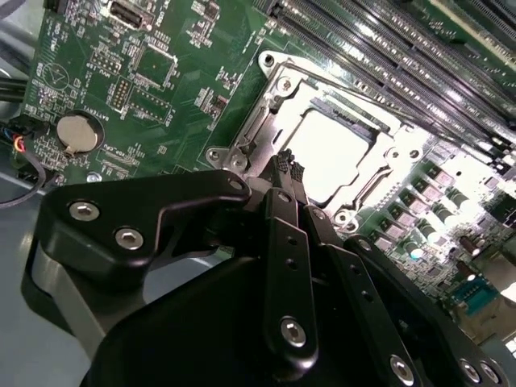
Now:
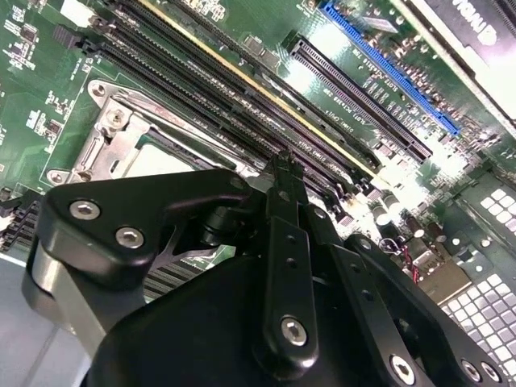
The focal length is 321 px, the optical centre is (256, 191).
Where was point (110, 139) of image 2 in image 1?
[275, 108]
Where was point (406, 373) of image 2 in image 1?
on the gripper
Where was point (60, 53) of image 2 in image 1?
[237, 28]
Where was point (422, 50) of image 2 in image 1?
out of view
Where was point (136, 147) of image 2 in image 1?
[301, 114]
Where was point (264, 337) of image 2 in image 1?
on the gripper
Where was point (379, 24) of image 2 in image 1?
out of view
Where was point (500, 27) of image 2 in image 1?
out of view
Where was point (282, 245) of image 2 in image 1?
on the gripper
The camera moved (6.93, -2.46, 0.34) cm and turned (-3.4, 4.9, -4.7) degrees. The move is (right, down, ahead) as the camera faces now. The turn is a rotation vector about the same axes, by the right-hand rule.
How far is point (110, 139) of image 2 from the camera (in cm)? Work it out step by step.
In image 1: (275, 108)
Lens distortion: small
Without the rotation = (275, 108) rotated by (3.4, -4.9, 4.7) degrees = (255, 88)
Shift in x = 255 - 110 = 145 px
Pixels from centre = 255 - 256 = -1 px
Depth = (focal length · move right - pixels from centre · move ahead) / shift = (321 · 6.93 - (-1) · 0.34) / 145 = (2224.53 - (-0.34)) / 145 = 2224.87 / 145 = 15.3 cm
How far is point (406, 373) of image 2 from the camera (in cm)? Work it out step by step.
In image 1: it moves with the camera, so can't triangulate
Estimated depth ≈ 6.3 cm
